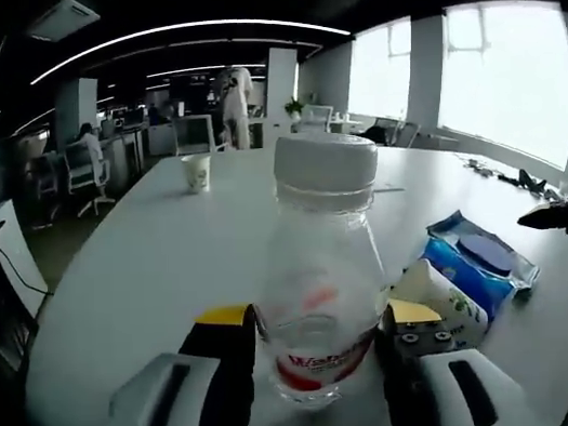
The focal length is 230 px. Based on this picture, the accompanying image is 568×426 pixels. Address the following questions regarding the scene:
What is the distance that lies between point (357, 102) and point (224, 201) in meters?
4.285

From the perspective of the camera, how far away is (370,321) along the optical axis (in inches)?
3.01

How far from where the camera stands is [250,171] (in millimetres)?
665

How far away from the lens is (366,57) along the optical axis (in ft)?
11.063

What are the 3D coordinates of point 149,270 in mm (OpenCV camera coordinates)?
(-184, 78, 265)

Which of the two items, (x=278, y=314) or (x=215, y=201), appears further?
(x=215, y=201)

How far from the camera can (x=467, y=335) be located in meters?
0.113

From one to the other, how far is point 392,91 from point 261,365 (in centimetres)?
388.6

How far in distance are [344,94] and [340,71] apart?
1.946 feet

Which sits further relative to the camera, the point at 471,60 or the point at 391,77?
the point at 391,77

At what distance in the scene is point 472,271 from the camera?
191mm

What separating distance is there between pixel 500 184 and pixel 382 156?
0.570 meters

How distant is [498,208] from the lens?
1.397ft

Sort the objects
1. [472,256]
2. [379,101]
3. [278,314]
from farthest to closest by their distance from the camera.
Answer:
[379,101] → [472,256] → [278,314]

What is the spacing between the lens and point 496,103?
138.2 centimetres

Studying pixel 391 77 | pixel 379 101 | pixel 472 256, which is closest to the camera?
pixel 472 256

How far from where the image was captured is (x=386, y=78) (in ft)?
9.908

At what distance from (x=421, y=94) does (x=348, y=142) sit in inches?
132.36

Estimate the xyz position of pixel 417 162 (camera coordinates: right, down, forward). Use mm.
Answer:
(559, -214, 836)

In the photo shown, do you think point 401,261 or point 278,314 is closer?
point 278,314

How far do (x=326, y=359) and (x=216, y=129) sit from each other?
2.590 metres

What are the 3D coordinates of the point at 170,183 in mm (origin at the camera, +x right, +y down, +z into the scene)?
(-326, -81, 592)

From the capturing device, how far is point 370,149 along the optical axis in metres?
0.064
